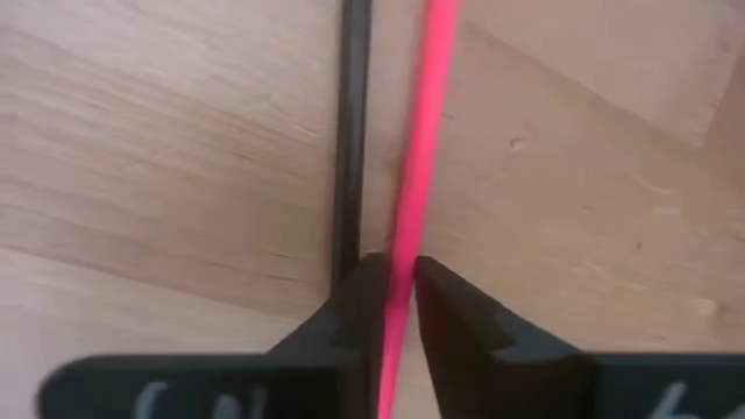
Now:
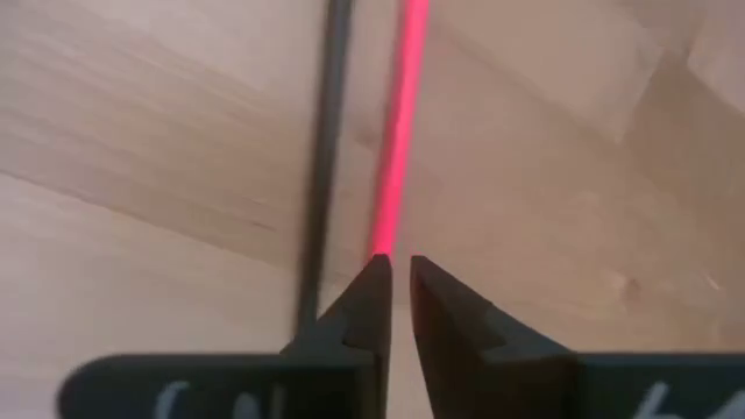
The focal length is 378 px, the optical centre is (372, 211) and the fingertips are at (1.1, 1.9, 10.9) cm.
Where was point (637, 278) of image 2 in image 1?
[727, 305]
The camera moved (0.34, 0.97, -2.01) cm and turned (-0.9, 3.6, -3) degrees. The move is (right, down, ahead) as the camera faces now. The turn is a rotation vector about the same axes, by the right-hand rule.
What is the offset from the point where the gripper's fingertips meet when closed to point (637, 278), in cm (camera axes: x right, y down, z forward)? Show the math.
Match in image 1: (727, 305)
Lens distortion: small
With the camera's turn undone = (727, 305) rotated by (0.9, -3.6, 3) degrees = (679, 311)
Disparity in x = 679 - 637 = 42 px
Pixels from centre = 679 - 372 = 307 px
Depth = (focal length * move right - pixels from centre * move ahead) / disparity = (378 * 0.34 - 307 * (-2.01)) / 42 = (128.52 - (-617.07)) / 42 = 745.59 / 42 = 17.8 cm
Right of the camera = (x - centre x) * depth / focal length = (637 - 372) * 17.8 / 378 = 12.5 cm
Down from the camera = (y - centre y) * depth / focal length = (278 - 211) * 17.8 / 378 = 3.2 cm
From the fingertips = (right, down, depth) - fingertips = (12.5, 3.2, 17.8) - (1.1, 1.9, 10.9) = (11.4, 1.3, 6.9) cm
Between the fingers? no
